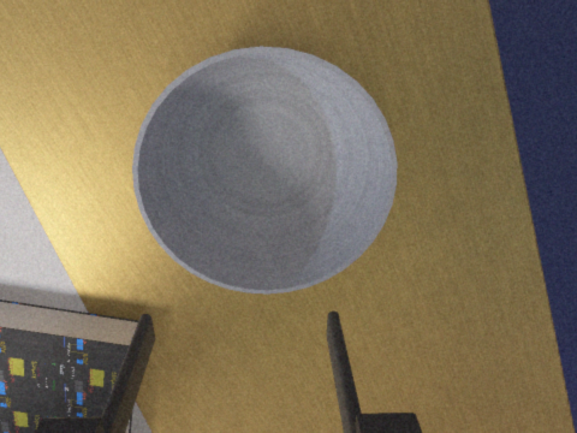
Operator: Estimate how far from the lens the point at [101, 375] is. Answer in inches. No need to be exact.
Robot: 14 in
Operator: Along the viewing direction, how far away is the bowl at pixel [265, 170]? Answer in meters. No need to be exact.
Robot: 0.30 m
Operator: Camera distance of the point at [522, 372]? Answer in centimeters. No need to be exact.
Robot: 41 cm
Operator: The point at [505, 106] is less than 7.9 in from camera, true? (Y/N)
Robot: N
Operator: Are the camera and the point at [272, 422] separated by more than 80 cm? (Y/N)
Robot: N
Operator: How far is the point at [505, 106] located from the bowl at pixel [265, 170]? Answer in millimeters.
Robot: 168 mm
